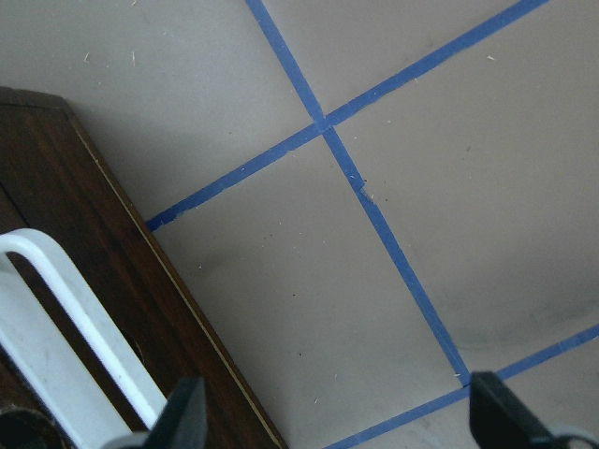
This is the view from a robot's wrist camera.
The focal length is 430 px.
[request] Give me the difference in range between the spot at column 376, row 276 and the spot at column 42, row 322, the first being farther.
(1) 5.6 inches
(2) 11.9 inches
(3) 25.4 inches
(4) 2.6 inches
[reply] (1) 5.6 inches
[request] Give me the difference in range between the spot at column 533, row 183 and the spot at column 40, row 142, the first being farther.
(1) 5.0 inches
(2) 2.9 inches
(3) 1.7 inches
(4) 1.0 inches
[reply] (3) 1.7 inches
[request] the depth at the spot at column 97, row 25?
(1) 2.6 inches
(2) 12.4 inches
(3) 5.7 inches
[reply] (2) 12.4 inches
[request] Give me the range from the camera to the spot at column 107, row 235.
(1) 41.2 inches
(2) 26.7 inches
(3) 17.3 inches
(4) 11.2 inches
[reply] (4) 11.2 inches
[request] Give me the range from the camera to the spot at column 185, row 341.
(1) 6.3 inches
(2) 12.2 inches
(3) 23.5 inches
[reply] (2) 12.2 inches
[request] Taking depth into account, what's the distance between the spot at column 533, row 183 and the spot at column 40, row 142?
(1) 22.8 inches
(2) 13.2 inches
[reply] (2) 13.2 inches
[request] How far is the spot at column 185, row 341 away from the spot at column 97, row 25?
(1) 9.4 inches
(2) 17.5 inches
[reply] (1) 9.4 inches
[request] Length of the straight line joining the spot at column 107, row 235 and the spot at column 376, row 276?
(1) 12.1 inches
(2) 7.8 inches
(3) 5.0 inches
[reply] (2) 7.8 inches
